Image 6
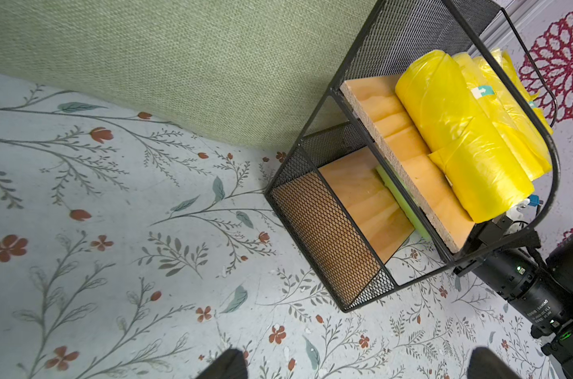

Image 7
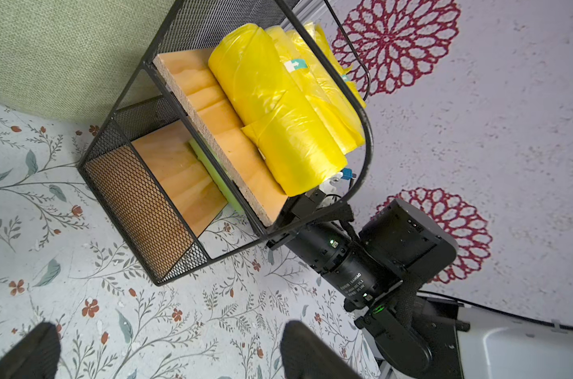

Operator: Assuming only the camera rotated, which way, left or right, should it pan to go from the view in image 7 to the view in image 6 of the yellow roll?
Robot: left
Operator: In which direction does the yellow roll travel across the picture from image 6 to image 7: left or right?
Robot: left
